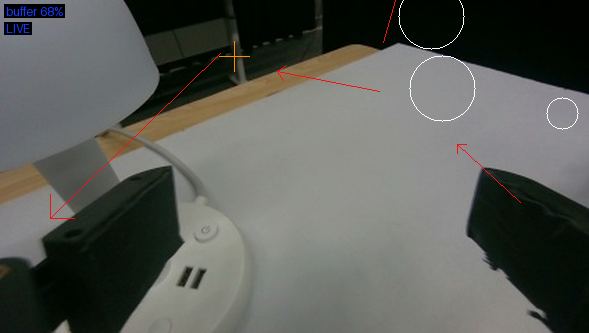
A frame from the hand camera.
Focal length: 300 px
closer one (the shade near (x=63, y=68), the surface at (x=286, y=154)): The shade near (x=63, y=68)
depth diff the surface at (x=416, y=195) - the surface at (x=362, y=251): 0.039 m
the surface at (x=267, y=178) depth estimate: 0.283 m
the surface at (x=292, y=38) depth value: 2.365 m
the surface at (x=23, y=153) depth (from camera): 0.081 m
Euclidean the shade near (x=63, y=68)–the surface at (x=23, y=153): 0.025 m
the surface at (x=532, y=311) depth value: 0.179 m
